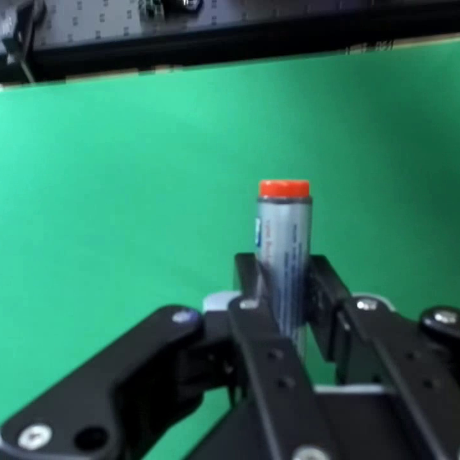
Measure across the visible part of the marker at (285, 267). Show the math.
Actual size ≈ 1.5 cm
Edges: (261, 266), (306, 268)
Size in pixels = sqrt((306 - 261)^2 + (268 - 266)^2) = 45 px
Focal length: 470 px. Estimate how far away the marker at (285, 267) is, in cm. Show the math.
Depth = focal length * actual size / size in pixels = 470 * 1.5 / 45 = 15.7 cm
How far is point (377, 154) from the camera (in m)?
0.339
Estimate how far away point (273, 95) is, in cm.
39.0
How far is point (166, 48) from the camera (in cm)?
47.5
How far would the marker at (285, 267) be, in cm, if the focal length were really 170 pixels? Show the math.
Depth = focal length * actual size / size in pixels = 170 * 1.5 / 45 = 5.7 cm
